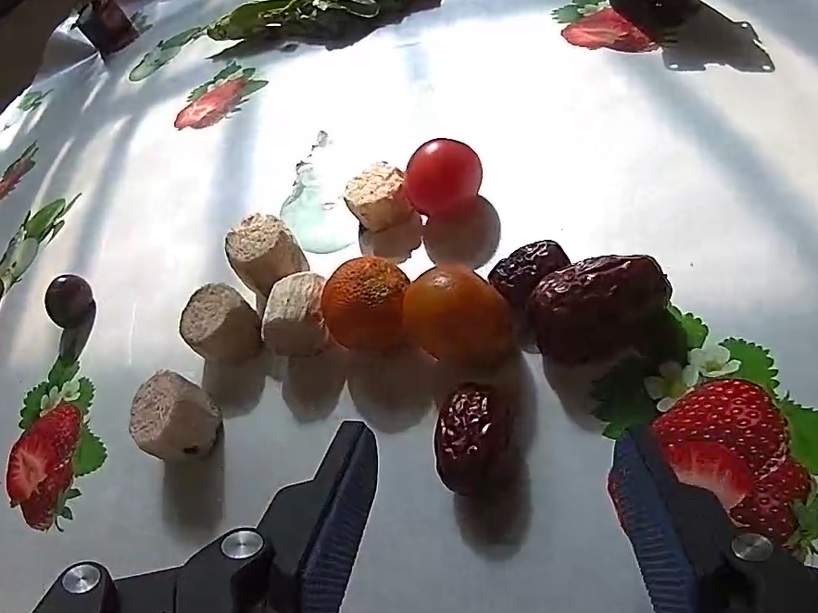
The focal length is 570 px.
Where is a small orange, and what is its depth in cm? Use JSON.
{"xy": [363, 293], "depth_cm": 17.0}
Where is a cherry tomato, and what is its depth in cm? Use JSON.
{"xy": [446, 171], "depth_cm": 20.4}
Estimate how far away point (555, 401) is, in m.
0.164
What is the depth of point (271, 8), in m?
0.376
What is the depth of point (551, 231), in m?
0.206
